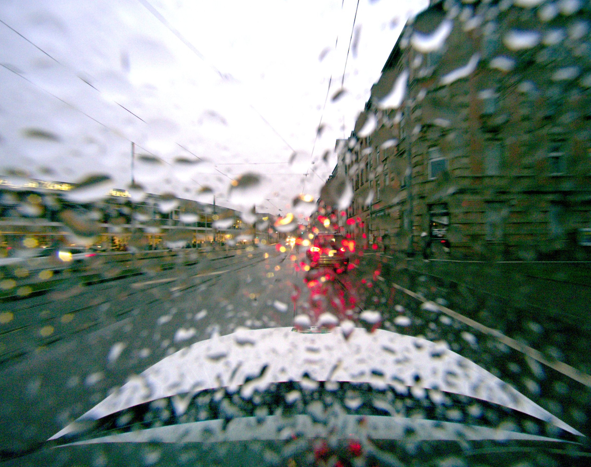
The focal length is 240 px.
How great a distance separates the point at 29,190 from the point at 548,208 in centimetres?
4030

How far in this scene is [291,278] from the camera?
8.98 meters

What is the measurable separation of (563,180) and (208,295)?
67.1ft

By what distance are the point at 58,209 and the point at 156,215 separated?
28.4 feet

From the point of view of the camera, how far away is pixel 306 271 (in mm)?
9670

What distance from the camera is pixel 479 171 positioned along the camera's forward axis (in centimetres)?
1362

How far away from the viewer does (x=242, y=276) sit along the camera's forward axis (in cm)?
937

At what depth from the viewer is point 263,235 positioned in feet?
262

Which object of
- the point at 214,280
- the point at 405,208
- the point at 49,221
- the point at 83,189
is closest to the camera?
the point at 214,280

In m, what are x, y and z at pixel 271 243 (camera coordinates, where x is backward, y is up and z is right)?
(-61.00, -2.42, -5.91)

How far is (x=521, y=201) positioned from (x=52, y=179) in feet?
124

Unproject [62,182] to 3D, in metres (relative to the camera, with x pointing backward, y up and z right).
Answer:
(-24.24, 4.81, -22.31)

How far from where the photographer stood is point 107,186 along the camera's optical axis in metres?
26.9

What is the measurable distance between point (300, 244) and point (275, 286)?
104 inches

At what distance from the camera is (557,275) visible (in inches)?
304

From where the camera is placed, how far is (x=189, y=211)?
36.6 meters

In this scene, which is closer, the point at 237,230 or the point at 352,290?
the point at 352,290

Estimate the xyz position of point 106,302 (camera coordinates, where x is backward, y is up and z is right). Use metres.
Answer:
(-6.14, -1.68, -4.67)

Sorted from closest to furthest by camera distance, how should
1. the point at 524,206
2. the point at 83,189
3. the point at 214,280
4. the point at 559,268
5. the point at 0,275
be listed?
the point at 214,280
the point at 559,268
the point at 0,275
the point at 524,206
the point at 83,189

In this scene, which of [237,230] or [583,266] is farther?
[237,230]

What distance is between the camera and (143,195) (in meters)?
29.6

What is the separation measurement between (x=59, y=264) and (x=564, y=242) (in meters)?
29.4
